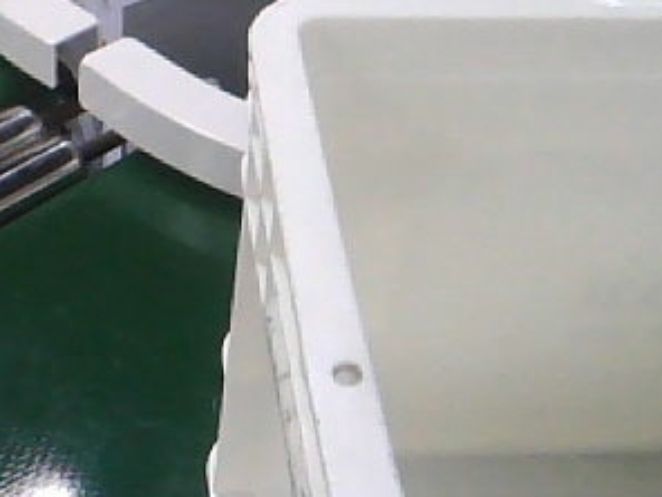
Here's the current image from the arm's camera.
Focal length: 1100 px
[request] what depth is the surface at [106, 453] at
A) 47.0 cm
B) 25.9 cm
[reply] A
[request] Checking: how far is the surface at [271, 263] from my camera right now?
A) 17.3 cm
B) 46.8 cm
C) 28.5 cm
[reply] C
[request] The surface at [305, 292] — depth?
A) 35.2 cm
B) 24.8 cm
[reply] B
[request] From the camera's point of view, which is nearer: the surface at [19, 16] or the surface at [618, 43]?
A) the surface at [618, 43]
B) the surface at [19, 16]
[reply] A
[request] Along the viewing direction, how far away is the surface at [68, 180]?
A) 60.2 cm
B) 40.2 cm
C) 18.0 cm
D) 26.9 cm
[reply] A
[request] Tell me how far it is between the surface at [618, 43] and the surface at [106, 453].
A) 26.5 cm
B) 43.5 cm
[reply] A
